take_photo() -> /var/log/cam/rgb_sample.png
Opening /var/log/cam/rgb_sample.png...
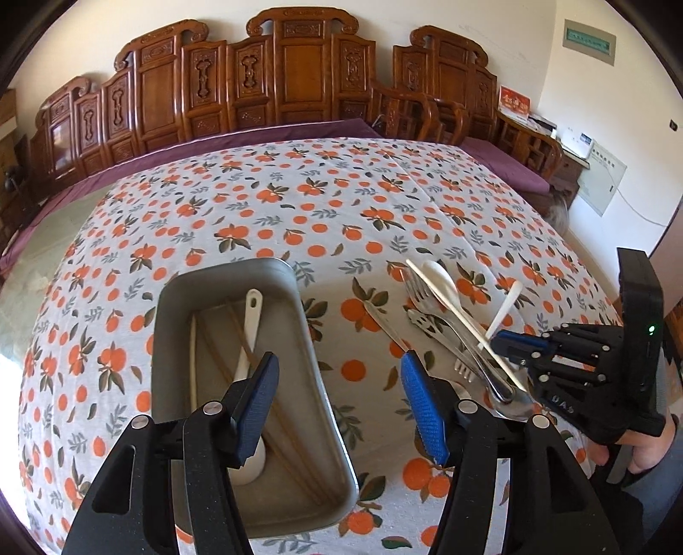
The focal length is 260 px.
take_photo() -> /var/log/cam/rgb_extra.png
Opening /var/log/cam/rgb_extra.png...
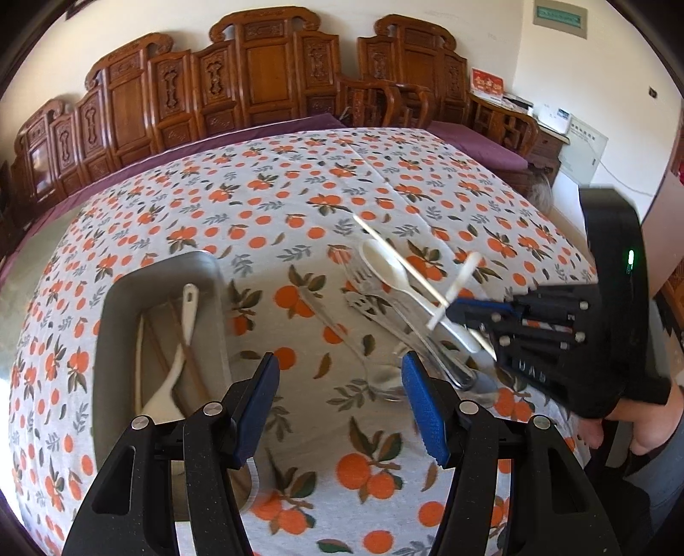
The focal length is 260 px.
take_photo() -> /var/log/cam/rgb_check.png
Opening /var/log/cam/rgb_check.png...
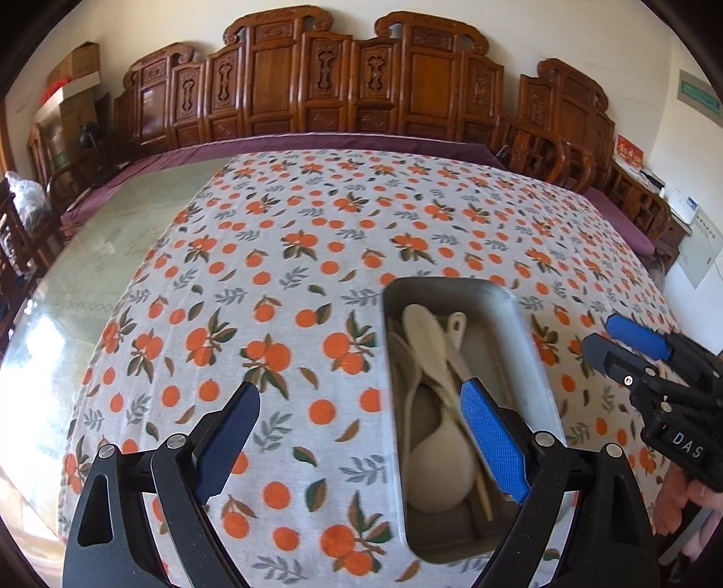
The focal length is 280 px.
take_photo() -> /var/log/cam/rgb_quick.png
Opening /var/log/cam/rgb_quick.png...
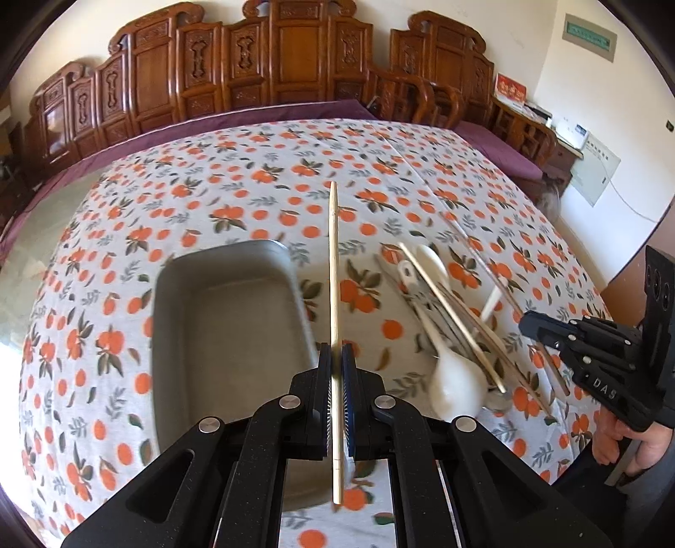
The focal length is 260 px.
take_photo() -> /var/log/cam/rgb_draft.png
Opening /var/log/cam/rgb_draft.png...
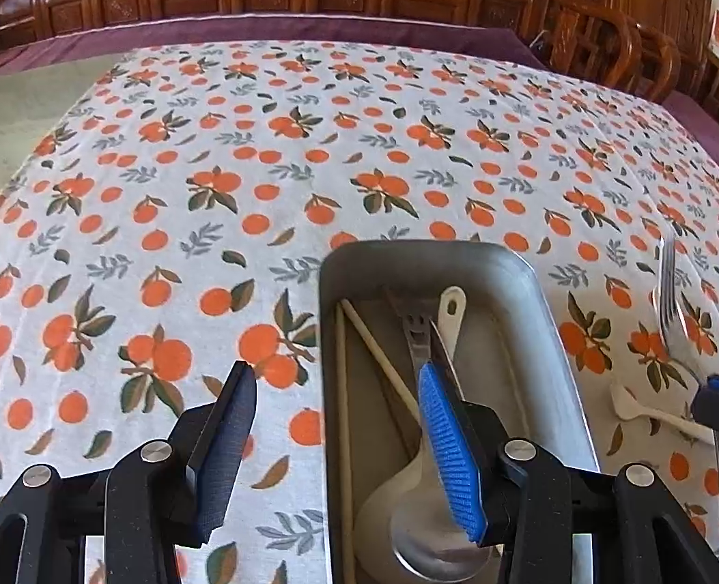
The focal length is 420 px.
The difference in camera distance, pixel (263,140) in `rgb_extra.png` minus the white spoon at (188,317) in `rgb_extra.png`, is 32.4 cm.
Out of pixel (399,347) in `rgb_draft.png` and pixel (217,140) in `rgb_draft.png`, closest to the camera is pixel (399,347) in `rgb_draft.png`.
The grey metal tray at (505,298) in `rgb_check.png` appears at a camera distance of 22.6 cm.
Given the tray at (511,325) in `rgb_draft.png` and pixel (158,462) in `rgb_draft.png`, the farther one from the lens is the tray at (511,325) in `rgb_draft.png`.
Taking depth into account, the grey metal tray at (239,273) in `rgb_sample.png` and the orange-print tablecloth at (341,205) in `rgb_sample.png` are 21.2 cm apart.
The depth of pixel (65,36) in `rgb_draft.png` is 90.6 cm.
